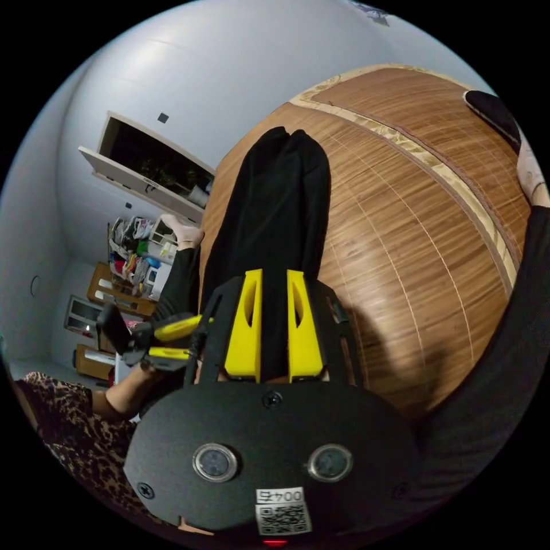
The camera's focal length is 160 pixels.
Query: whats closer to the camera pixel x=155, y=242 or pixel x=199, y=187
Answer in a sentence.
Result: For pixel x=155, y=242 versus pixel x=199, y=187, closer to the camera is pixel x=155, y=242.
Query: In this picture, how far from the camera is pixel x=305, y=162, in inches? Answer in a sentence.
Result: The depth of pixel x=305, y=162 is 13.5 inches.
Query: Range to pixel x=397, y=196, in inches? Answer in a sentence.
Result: The z-distance from the camera to pixel x=397, y=196 is 7.6 inches.
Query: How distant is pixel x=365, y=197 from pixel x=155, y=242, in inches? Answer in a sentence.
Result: distance from pixel x=155, y=242 to pixel x=365, y=197 is roughly 113.4 inches
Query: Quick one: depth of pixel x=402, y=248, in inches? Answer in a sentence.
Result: The camera is separated from pixel x=402, y=248 by 7.0 inches.
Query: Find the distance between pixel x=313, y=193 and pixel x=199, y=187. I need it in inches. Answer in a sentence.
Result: Pixel x=199, y=187 lies at a distance from pixel x=313, y=193 of about 136.9 inches.
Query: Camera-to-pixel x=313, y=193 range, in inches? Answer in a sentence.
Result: Seen from the camera, pixel x=313, y=193 lies at a depth of 11.7 inches.
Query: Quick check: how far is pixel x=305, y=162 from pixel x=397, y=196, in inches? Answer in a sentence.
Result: Pixel x=305, y=162 and pixel x=397, y=196 sit about 10.0 inches from each other.
